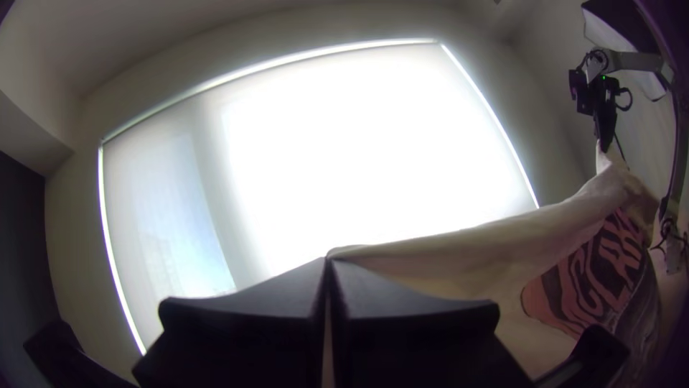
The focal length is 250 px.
Tell me the distance from the viewpoint to the point at x=331, y=208. Give it in meters. Roughly is fine. 0.82 m
Let me know the depth of the point at x=253, y=275. Give it in meters. Roughly is fine. 0.74 m
From the camera's point of view, is the point at x=456, y=42 more than 2 m away? Nope
the depth at the point at x=238, y=231 (meters)? Roughly is fine. 0.77 m
Where along the depth axis is the point at x=149, y=62, counting from the camera (meters)? Roughly is fine. 0.90 m
Taking 1.8 m as the threshold, is the point at x=183, y=75 beyond it from the camera? Nope
Camera-to-point at x=362, y=11 range (meters)? Roughly is fine. 1.13 m
